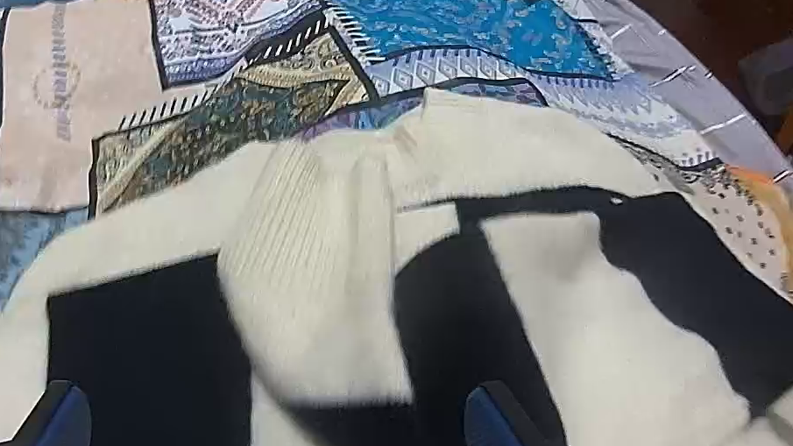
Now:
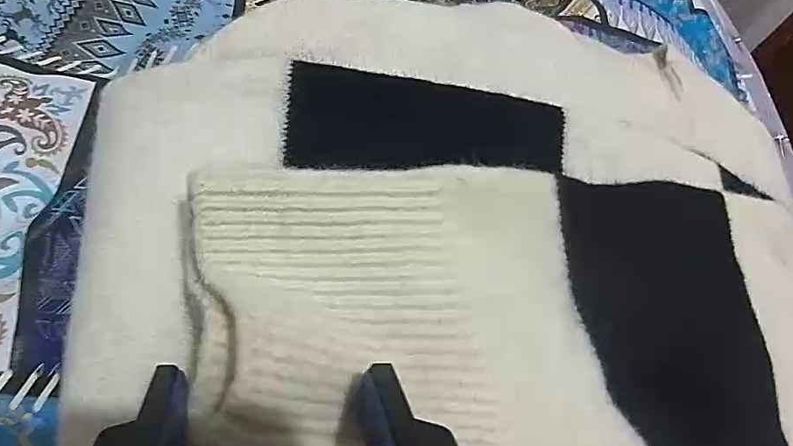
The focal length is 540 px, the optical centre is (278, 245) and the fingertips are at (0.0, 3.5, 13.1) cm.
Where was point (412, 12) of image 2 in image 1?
[145, 209]
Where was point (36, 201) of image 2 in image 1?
out of view
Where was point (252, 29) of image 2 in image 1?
[29, 278]
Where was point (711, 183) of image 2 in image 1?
[441, 232]
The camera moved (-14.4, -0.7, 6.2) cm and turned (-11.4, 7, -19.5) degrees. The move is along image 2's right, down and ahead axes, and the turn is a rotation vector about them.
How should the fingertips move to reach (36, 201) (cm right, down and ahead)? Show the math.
Same point in image 1: out of view, so can't triangulate
Depth: about 18.6 cm
Right of the camera: about -9.0 cm
Down from the camera: about -1.6 cm
Offset = (right, down, depth) - fingertips = (-9.0, -1.6, 18.6) - (0.0, 3.5, 13.1) = (-9.0, -5.1, 5.5) cm
Between the fingers? no
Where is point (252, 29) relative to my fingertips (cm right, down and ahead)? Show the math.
Same point in image 1: (29, 278)
Lens distortion: too large to triangulate
Depth: about 18.1 cm
Right of the camera: about -0.9 cm
Down from the camera: about -7.7 cm
Offset = (right, down, depth) - fingertips = (-0.9, -7.7, 18.1) - (0.0, 3.5, 13.1) = (-0.9, -11.2, 5.0) cm
Between the fingers? no
